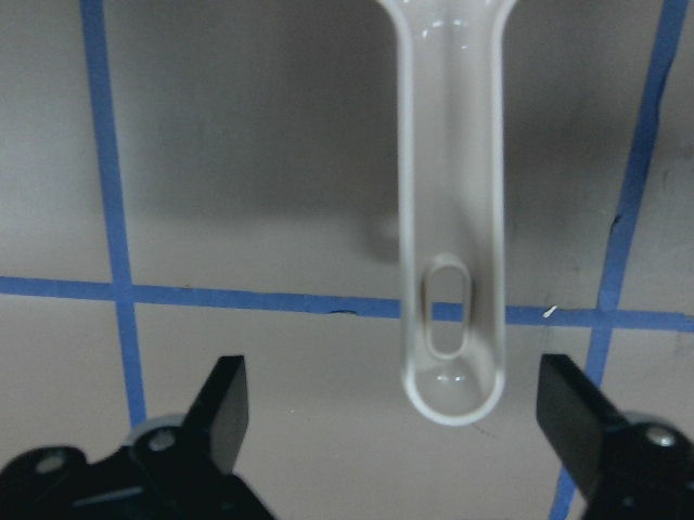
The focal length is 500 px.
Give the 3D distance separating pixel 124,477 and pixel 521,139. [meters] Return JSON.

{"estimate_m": 0.198}

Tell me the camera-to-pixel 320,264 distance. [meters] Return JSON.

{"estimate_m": 0.242}

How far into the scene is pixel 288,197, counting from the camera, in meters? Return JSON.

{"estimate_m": 0.234}

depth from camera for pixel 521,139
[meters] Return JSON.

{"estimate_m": 0.222}

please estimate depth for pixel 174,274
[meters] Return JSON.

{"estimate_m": 0.247}

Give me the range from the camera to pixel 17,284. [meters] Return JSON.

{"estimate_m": 0.252}

